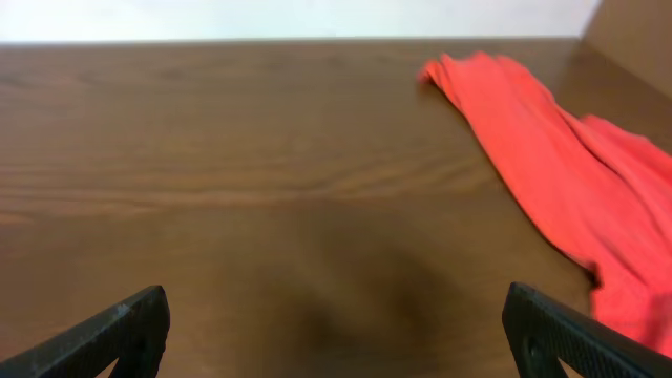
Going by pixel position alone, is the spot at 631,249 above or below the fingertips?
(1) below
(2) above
(2) above

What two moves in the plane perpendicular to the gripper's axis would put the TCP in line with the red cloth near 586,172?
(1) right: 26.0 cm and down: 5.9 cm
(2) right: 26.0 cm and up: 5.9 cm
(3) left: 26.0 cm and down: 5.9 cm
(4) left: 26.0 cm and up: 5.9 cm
(1) right: 26.0 cm and down: 5.9 cm

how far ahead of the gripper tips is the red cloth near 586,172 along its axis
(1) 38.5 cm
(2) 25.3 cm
(2) 25.3 cm

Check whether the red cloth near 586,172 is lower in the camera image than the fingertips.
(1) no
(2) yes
(1) no

